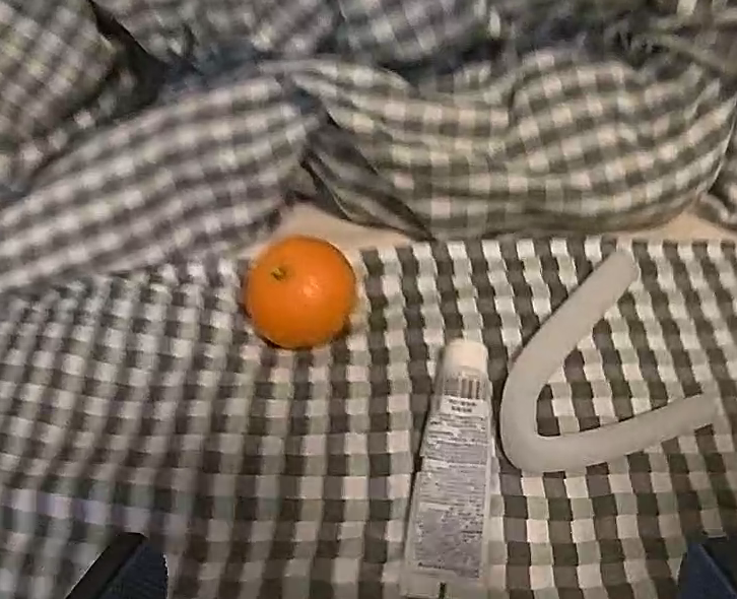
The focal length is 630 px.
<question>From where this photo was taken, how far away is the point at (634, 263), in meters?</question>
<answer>0.32 meters</answer>
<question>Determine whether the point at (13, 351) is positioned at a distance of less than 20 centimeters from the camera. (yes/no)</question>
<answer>no</answer>
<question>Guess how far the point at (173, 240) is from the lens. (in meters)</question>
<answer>0.34 meters</answer>
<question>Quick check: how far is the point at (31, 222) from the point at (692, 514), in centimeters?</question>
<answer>36 centimeters</answer>
